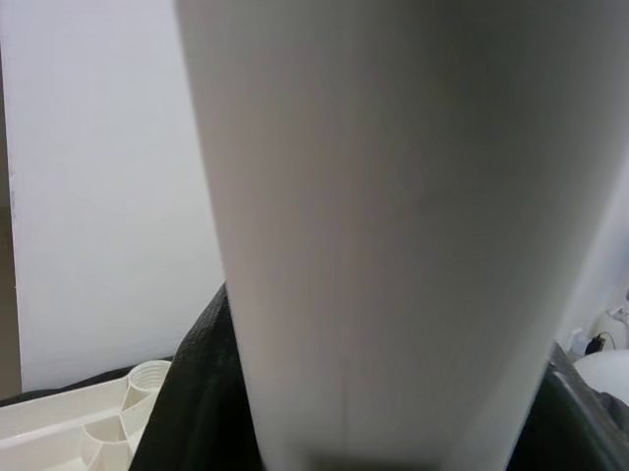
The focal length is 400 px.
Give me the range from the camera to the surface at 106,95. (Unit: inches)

About 16.1 inches.

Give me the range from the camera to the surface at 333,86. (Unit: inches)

About 1.8 inches.

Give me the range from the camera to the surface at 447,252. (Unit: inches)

About 2.0 inches.

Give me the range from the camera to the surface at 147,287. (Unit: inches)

About 19.4 inches.

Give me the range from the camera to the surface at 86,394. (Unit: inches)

About 16.1 inches.

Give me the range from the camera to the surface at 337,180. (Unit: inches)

About 1.9 inches.

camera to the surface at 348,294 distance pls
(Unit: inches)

About 2.1 inches.

